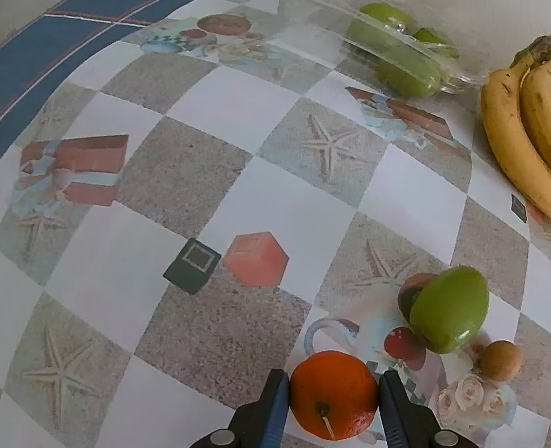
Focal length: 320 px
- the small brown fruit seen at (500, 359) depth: 5.0 in.
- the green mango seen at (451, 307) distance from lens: 4.8 in.
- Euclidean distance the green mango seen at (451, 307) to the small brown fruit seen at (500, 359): 2.1 in.
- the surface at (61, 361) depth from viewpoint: 4.7 in.
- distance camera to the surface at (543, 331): 6.1 in.
